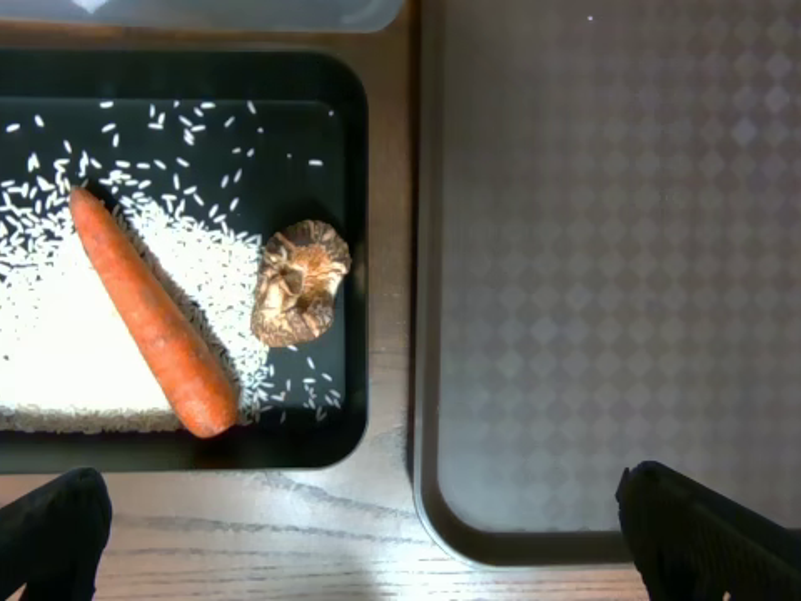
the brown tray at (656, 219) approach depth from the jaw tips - 8.1 in
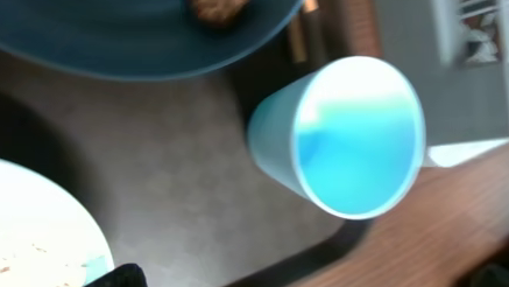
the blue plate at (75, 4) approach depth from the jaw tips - 5.1 in
